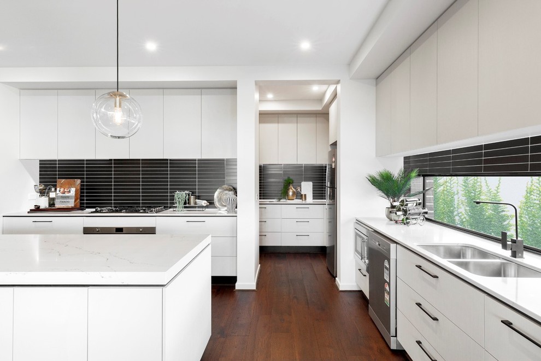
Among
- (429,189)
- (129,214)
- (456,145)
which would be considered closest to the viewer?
(456,145)

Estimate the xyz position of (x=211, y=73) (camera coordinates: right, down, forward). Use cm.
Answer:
(-67, -121, 347)

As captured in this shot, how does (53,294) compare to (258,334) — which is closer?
(53,294)

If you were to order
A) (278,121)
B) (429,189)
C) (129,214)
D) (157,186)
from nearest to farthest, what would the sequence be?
(429,189) < (129,214) < (157,186) < (278,121)

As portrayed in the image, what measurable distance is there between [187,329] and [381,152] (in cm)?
252

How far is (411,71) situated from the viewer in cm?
253

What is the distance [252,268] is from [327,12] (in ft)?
8.69

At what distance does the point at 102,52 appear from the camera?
3.08 meters

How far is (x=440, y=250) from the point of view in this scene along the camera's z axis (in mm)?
2059

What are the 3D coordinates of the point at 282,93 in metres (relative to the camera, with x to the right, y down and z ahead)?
(0.19, -1.35, 4.73)

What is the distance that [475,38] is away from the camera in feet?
5.53

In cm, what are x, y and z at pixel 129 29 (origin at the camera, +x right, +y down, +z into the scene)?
(-120, -129, 261)

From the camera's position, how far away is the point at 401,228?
2.62m

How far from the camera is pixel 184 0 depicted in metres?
2.20

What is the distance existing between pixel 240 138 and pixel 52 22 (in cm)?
194

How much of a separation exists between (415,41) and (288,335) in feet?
8.48

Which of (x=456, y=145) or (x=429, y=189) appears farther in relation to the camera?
(x=429, y=189)

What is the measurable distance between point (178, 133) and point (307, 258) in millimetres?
2730

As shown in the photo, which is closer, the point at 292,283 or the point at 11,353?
the point at 11,353

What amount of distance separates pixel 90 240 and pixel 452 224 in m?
2.95

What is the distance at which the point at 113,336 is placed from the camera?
4.53ft

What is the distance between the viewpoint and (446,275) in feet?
5.20

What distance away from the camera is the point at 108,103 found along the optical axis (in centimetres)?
204
